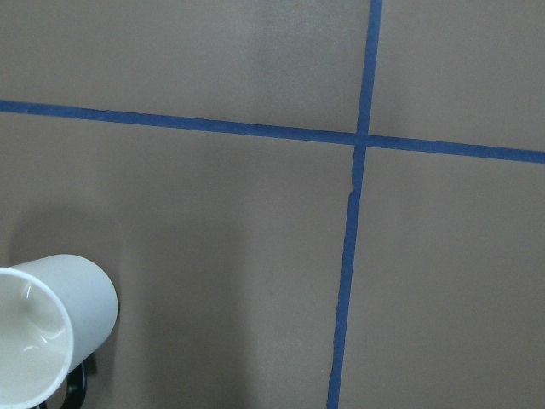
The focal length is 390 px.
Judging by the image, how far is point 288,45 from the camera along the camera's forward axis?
0.333m

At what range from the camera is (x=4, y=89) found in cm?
34.0

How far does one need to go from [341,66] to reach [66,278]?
0.275 meters

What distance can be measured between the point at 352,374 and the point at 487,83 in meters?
0.273

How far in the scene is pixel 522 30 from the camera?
0.328 meters

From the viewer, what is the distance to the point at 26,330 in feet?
1.111

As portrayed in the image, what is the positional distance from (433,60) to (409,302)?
0.679 ft

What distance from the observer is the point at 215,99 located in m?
0.336

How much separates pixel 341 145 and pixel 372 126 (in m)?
0.030

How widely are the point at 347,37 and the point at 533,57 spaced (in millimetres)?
157

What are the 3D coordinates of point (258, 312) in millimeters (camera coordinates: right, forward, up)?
(-13, 342, -95)

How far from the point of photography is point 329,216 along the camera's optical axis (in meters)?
0.338

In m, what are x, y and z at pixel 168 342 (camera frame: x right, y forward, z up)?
(-0.092, 0.345, -0.122)

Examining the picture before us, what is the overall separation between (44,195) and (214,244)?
15.4 centimetres

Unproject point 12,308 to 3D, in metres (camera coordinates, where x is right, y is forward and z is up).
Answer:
(-0.222, 0.333, -0.090)

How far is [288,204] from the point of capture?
0.338 metres

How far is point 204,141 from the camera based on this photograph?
0.338 m

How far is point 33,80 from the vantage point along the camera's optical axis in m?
0.339
